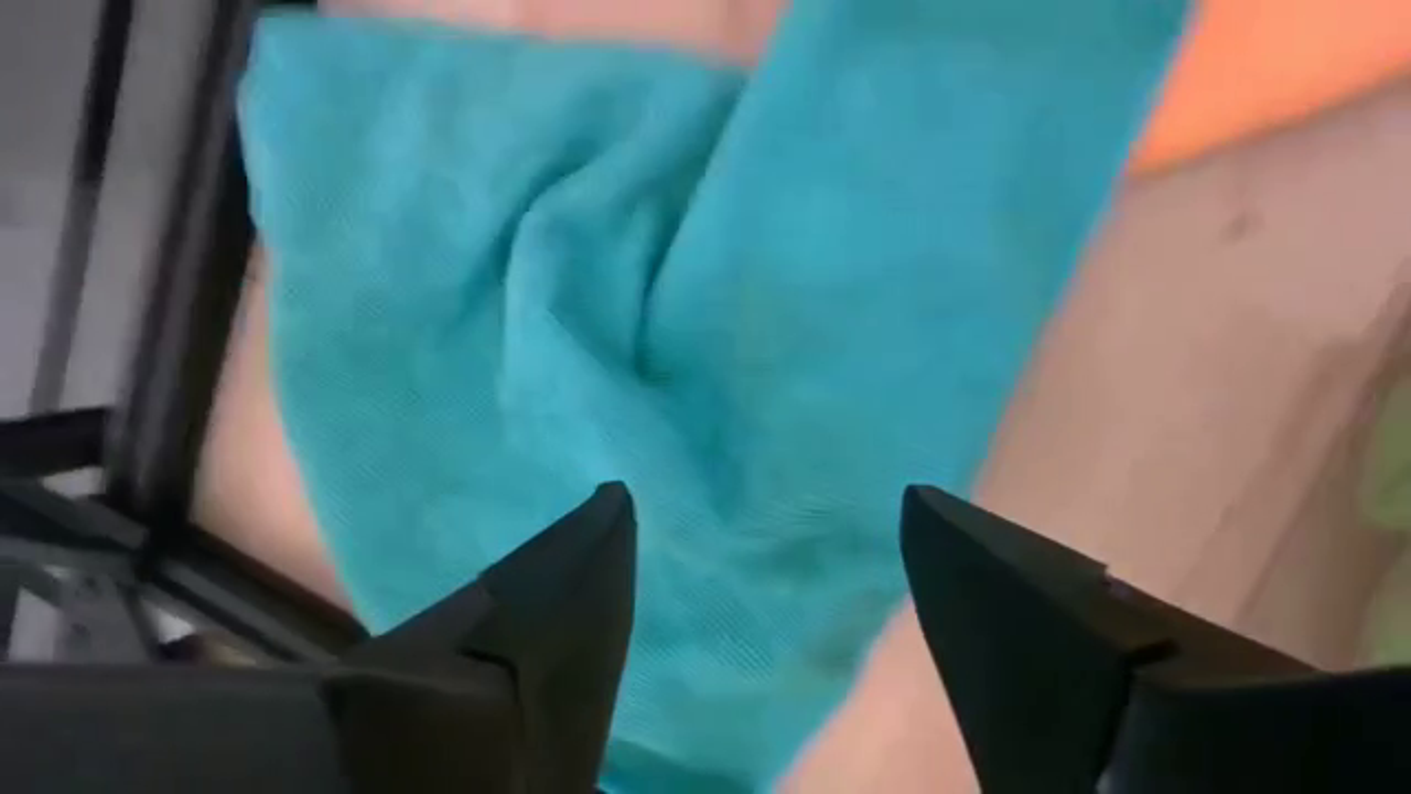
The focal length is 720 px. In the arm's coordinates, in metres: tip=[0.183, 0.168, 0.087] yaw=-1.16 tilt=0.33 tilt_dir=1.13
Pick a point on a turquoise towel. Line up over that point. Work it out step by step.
Turquoise towel: pixel (664, 272)
Where the gripper would land: (814, 453)
Offset right in the picture ≈ -0.040 m
Offset up in the picture ≈ 0.044 m
Picture right, in the arm's axes = (cos(yaw), sin(yaw)) = (cos(-1.16), sin(-1.16)) = (0.399, -0.917)
Picture up, in the arm's axes = (-sin(yaw), cos(yaw)) = (0.917, 0.399)
Move = offset right × picture right + offset up × picture up = -0.040 × (0.399, -0.917) + 0.044 × (0.917, 0.399) = (0.024, 0.054) m
New position = tip + move = (0.183, 0.168) + (0.024, 0.054) = (0.207, 0.222) m
Length of the move = √(0.024² + 0.054²) = 0.059 m
Lined up to begin with (within 0.02 m)? 0.059 ≥ 0.02, so no
